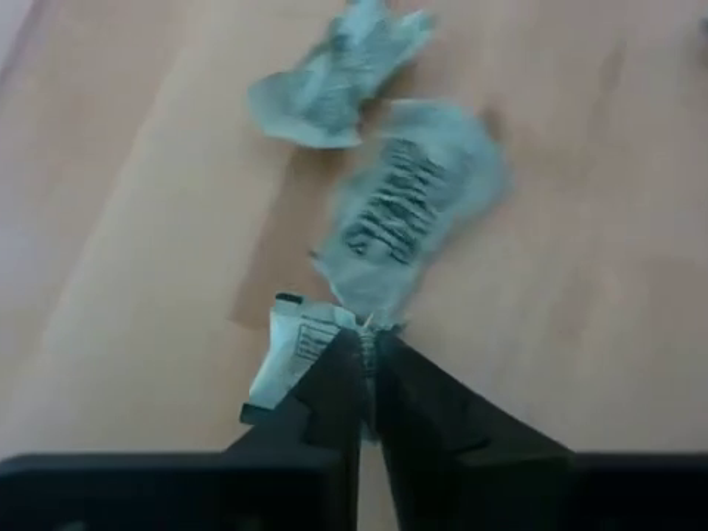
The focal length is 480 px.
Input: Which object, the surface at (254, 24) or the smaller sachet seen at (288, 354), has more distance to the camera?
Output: surface at (254, 24)
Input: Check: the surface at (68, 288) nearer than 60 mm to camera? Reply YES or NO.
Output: NO
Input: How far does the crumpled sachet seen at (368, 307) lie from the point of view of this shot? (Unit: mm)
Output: 113
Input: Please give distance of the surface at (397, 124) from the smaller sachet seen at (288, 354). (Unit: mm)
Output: 63
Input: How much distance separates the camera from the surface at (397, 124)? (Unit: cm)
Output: 12.2
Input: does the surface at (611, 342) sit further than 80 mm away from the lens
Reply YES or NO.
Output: YES
